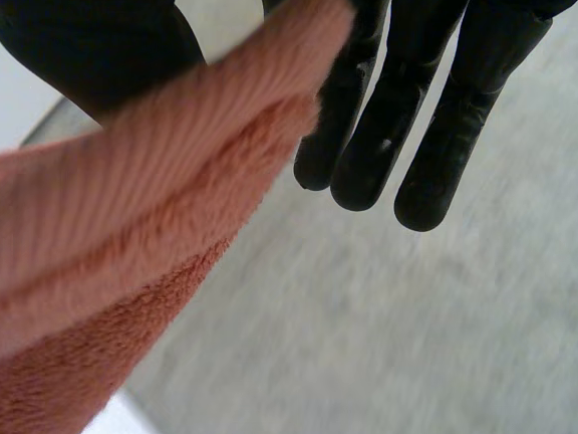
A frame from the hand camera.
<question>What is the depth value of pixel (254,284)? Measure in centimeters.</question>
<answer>72.4</answer>
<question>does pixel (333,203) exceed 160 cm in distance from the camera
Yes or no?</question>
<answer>No.</answer>
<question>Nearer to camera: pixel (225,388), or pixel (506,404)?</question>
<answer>pixel (506,404)</answer>
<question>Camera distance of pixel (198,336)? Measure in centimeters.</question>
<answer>72.8</answer>
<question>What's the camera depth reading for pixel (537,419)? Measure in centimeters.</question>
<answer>57.6</answer>
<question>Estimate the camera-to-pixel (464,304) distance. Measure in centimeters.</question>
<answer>63.3</answer>
